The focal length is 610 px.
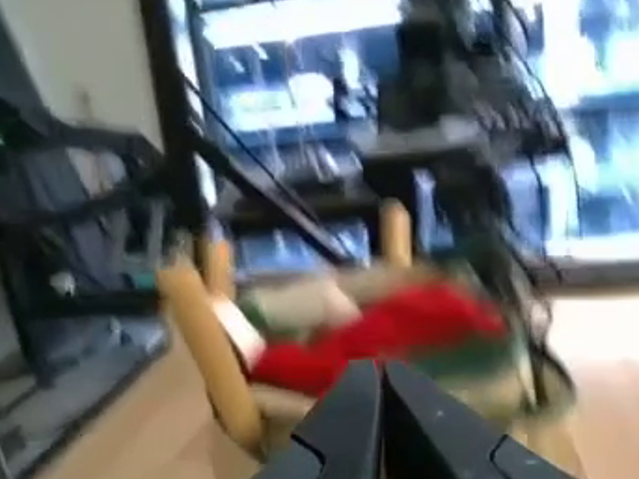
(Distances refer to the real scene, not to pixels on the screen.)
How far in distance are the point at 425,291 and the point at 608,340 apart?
0.35 metres

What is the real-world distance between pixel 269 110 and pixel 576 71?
1.89m

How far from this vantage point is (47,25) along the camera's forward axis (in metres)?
3.50

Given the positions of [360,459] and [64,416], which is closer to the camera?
[360,459]

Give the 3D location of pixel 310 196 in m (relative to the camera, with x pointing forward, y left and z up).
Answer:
(1.265, 0.018, 0.087)

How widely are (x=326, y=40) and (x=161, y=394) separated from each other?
3.53 m

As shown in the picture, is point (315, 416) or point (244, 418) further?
point (244, 418)

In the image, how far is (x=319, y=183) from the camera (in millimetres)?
1307

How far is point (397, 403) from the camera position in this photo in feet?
0.28

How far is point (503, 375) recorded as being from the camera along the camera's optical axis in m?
0.27

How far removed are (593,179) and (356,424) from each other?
3.84 meters

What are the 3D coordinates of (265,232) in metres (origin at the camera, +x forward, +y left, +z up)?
(1.218, 0.107, 0.014)

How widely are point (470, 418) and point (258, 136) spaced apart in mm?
4040

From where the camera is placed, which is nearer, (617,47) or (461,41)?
(461,41)

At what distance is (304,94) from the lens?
3.92 metres

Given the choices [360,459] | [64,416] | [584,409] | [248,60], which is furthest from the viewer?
[248,60]

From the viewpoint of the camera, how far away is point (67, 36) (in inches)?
139.24

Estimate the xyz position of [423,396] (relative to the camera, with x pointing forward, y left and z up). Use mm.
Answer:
(86, -15, -23)

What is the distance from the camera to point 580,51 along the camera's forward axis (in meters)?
3.54

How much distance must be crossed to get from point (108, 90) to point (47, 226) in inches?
118.36

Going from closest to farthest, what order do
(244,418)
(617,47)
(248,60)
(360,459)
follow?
(360,459) → (244,418) → (617,47) → (248,60)

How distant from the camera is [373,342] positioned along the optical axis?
0.30 meters

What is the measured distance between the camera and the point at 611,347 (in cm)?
55.9
